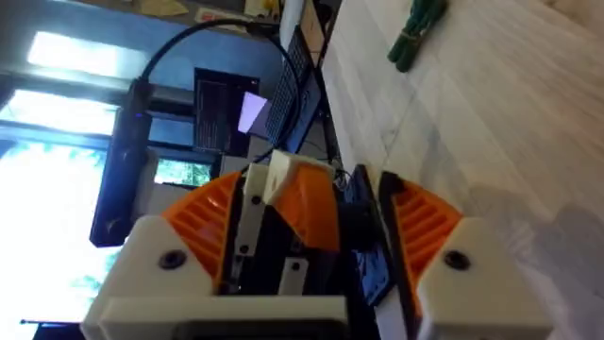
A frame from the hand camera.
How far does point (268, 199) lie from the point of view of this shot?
about 0.24 meters
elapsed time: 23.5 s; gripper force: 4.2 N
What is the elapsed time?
23.5 s
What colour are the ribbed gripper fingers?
The ribbed fingers are orange.
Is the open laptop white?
No, it's dark.
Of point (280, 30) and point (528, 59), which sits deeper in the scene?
point (280, 30)
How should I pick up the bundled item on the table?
Grip it gently around its middle and lift it straight up off the table.
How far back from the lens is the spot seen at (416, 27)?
about 0.40 meters
